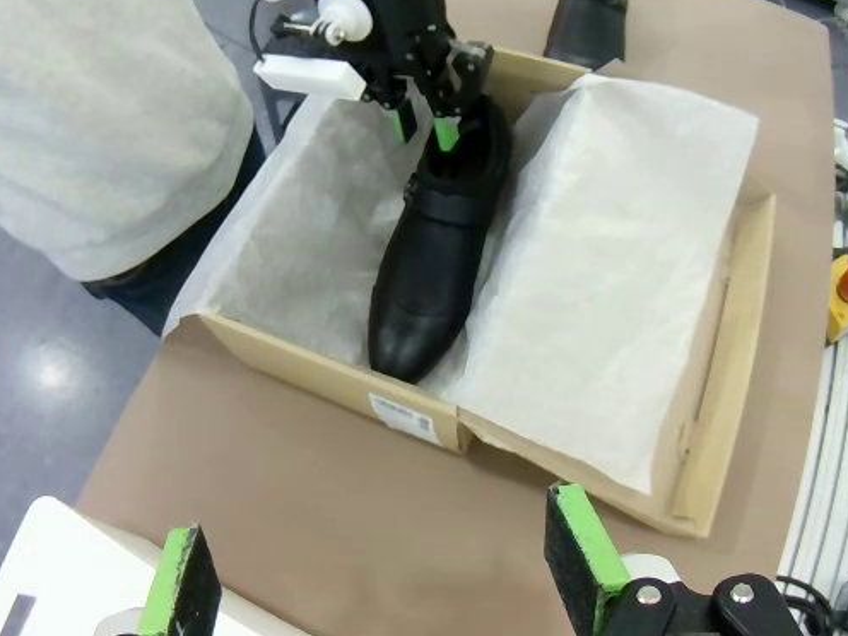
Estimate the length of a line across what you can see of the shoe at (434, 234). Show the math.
True span ~ 7.4 cm
Opposite edges: (398, 223), (481, 250)
Span in pixels = sqrt((481 - 398)**2 + (250 - 223)**2) = 87 px
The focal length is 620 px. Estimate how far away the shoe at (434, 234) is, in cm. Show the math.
Distance from the camera = focal length * true span / span in pixels = 620 * 7.4 / 87 = 52.7 cm
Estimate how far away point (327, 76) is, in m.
0.355
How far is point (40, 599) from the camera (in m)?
0.480
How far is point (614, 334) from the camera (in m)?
0.447
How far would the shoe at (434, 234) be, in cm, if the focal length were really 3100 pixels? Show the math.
Distance from the camera = focal length * true span / span in pixels = 3100 * 7.4 / 87 = 263.7 cm
